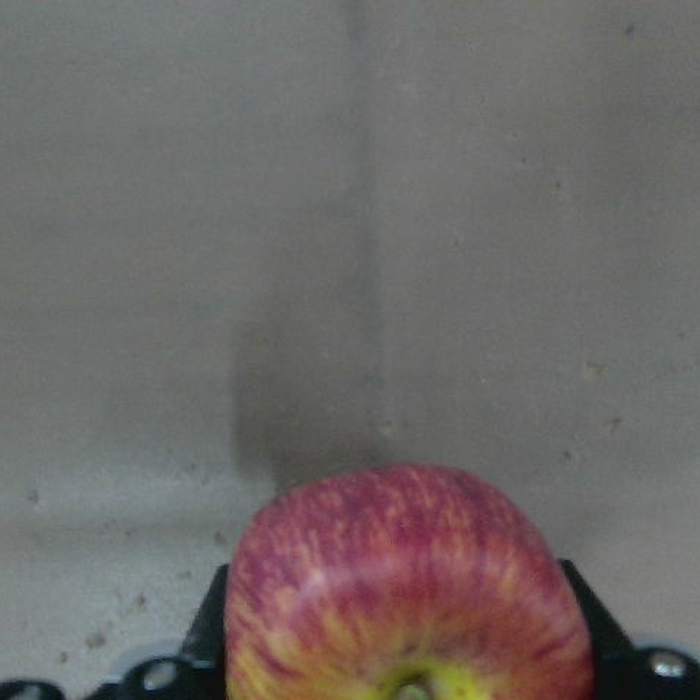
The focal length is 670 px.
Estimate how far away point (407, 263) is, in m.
0.149
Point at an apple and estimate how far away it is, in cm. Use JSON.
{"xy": [395, 582], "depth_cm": 10.4}
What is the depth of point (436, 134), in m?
0.146
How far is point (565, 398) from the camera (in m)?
0.151
